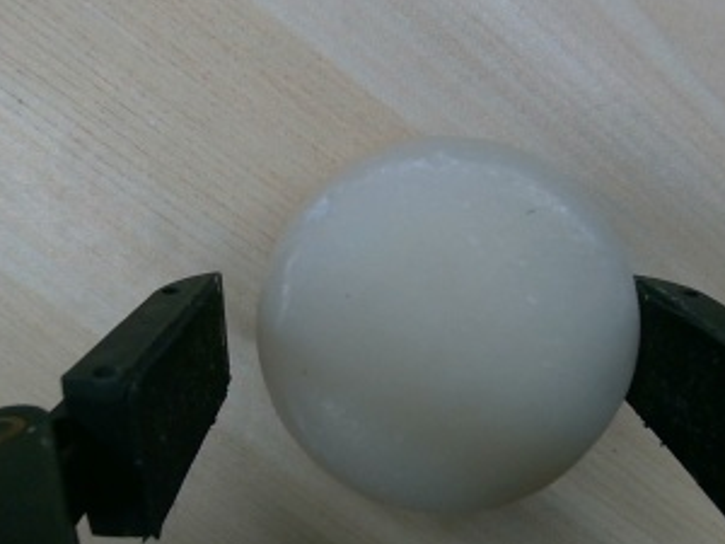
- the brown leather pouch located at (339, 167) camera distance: Not in frame.
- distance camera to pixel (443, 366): 7cm.
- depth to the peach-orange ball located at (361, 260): No peach-orange ball in view.
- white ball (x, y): (448, 327)
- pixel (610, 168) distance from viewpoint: 12cm.
